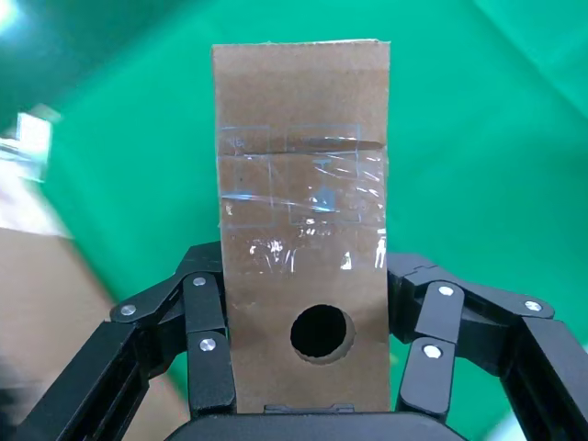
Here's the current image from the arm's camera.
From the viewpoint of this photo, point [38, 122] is 45.7cm away.
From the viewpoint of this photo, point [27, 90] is 45.8cm away.
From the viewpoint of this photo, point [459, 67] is 50.4cm away.
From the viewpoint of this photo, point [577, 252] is 49.7cm away.
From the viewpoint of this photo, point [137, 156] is 46.2cm away.
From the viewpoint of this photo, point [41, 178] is 45.2cm away.
